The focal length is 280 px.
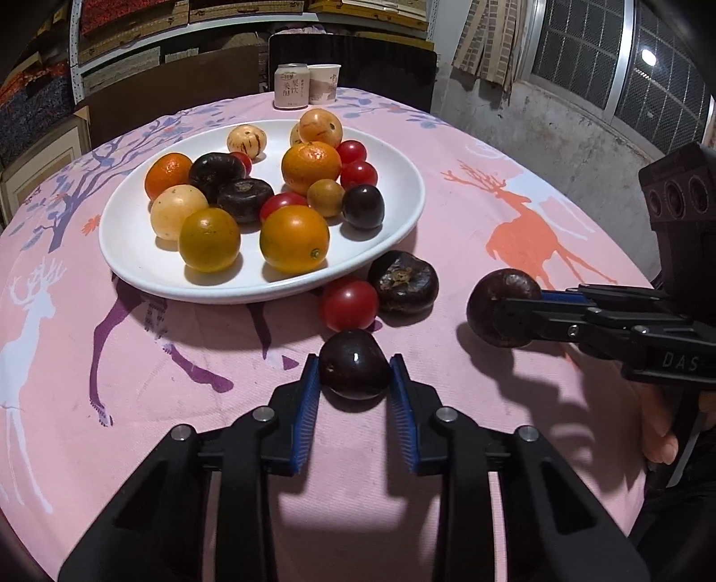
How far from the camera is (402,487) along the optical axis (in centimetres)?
9.7

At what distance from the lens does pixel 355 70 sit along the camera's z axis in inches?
76.24

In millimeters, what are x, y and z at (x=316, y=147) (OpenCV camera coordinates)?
(-29, -112, 187)

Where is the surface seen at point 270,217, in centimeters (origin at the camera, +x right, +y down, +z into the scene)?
(-4.3, -4.0, 13.3)

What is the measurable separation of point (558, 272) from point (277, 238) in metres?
0.24

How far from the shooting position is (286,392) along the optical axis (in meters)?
0.09

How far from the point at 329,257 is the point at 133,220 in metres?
0.17

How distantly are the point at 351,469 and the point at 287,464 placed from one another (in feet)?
0.17

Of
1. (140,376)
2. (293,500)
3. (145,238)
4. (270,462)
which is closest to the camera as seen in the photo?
(270,462)

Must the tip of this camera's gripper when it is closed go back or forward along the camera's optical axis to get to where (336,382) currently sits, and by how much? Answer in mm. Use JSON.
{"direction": "back", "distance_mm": 21}

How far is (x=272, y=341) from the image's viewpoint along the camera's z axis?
136mm

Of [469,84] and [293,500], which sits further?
[469,84]

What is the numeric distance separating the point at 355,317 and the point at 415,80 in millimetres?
1742

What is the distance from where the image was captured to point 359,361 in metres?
0.11

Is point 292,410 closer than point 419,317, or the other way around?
point 292,410

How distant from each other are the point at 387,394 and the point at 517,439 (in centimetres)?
7.1

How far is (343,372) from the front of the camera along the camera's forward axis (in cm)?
10.9

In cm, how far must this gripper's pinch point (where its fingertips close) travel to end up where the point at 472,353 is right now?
6.9

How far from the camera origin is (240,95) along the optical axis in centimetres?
95.1

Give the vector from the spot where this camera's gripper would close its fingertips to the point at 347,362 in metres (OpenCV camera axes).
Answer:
(-0.003, -0.007, -0.021)

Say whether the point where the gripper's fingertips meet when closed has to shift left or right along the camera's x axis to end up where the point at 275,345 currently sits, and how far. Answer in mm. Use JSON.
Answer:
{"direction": "left", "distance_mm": 40}

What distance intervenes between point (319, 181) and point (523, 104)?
4.971 ft

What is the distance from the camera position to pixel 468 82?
1156mm

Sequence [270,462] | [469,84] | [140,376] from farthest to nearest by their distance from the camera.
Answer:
[469,84] → [140,376] → [270,462]

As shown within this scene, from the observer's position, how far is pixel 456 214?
0.23 metres

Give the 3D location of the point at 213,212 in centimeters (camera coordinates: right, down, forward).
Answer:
(-7.7, -4.5, 13.1)

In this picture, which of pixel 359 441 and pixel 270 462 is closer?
pixel 270 462
